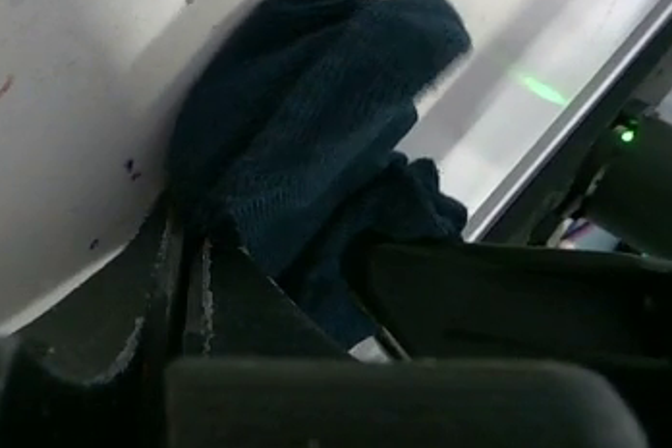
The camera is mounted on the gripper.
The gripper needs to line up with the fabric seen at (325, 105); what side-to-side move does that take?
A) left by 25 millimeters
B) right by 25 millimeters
B) right by 25 millimeters
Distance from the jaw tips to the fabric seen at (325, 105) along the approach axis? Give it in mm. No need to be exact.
11 millimeters
